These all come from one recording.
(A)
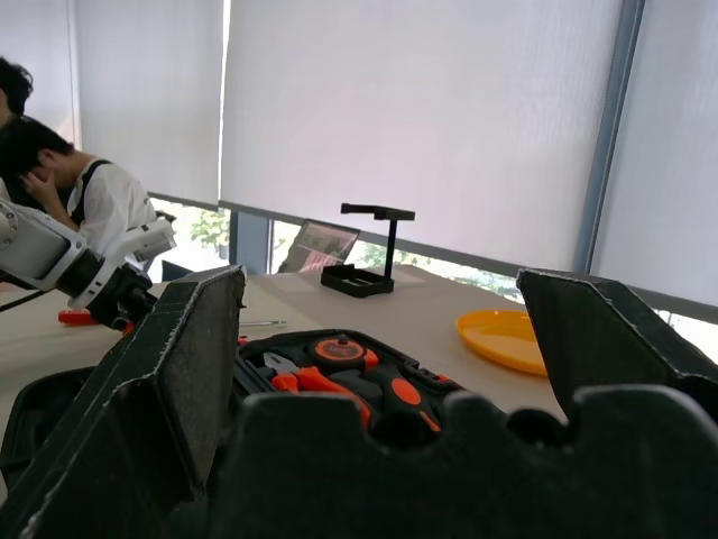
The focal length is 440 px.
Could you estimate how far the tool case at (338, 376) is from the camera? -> 38.0 cm
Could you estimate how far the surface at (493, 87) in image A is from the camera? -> 94.3 cm
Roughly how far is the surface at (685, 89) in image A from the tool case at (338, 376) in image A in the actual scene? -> 75.2 cm
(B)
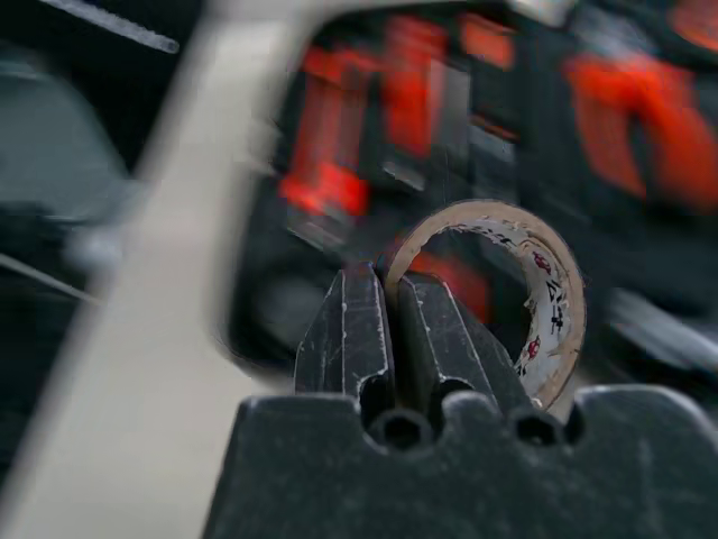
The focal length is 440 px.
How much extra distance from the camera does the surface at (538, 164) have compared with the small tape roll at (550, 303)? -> 8.1 cm
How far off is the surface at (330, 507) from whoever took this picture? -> 4.7 cm
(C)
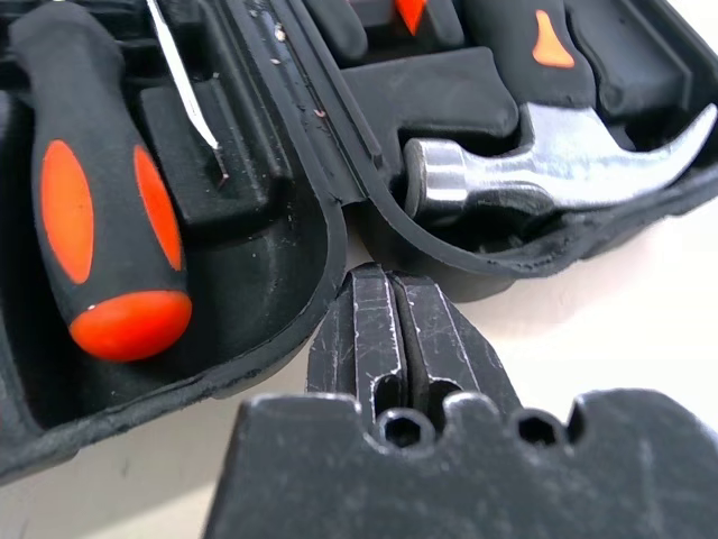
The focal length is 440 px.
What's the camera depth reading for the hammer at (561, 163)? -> 12.7 cm
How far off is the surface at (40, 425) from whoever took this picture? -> 8.4 cm
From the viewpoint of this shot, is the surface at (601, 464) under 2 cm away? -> no
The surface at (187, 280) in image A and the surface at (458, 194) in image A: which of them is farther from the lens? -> the surface at (458, 194) in image A
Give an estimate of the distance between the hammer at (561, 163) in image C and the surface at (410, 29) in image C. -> 7.4 cm
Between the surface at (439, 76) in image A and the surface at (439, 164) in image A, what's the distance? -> 19.7 cm
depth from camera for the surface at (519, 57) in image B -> 23.8 cm
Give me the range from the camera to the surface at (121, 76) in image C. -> 12.3 cm
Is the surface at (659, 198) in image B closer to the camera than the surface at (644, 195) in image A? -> yes
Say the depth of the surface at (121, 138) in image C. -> 10.7 cm
